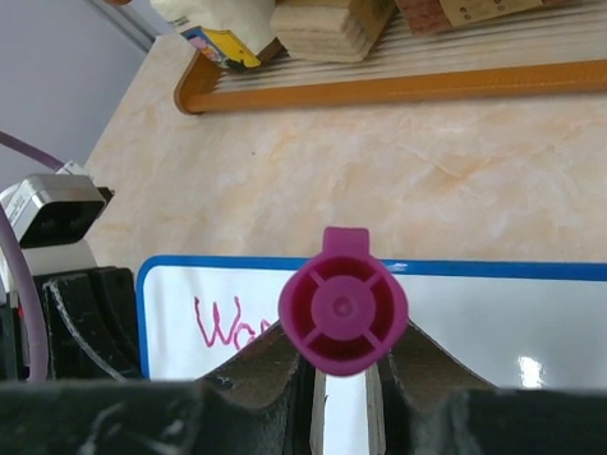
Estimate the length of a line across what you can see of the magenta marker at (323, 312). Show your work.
Actual size ~ 1.7 cm
Endpoints: (288, 335), (388, 272)
Size in pixels = sqrt((388 - 288)**2 + (335 - 272)**2) = 118 px
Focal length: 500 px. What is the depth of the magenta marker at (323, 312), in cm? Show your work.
Distance from the camera = focal length * actual size / size in pixels = 500 * 1.7 / 118 = 7.2 cm
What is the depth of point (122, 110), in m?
0.73
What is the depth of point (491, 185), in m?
0.37
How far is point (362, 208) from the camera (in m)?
0.42
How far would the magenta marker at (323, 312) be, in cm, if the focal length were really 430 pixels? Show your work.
Distance from the camera = focal length * actual size / size in pixels = 430 * 1.7 / 118 = 6.2 cm
